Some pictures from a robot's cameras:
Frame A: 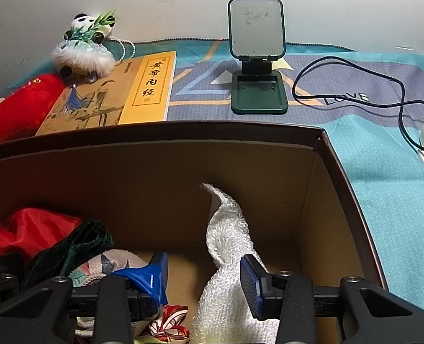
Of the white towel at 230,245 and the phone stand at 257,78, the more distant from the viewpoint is the phone stand.
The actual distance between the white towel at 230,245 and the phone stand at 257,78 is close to 297 mm.
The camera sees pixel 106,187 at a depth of 207 mm.
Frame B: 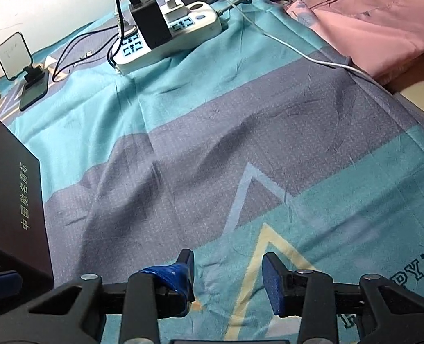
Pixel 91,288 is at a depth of 80 mm.
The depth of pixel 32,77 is 551 mm.
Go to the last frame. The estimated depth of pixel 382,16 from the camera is 498 mm.
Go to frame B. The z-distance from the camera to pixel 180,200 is 291 mm.
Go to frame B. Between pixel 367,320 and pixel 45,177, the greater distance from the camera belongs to pixel 45,177.
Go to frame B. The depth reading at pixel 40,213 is 327 mm.
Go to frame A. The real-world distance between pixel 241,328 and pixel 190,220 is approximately 93 mm.
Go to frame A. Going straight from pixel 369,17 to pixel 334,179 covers 421 mm.
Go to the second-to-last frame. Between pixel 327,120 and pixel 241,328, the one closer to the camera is pixel 241,328.
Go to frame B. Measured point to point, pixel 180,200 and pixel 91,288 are 211 mm apart.
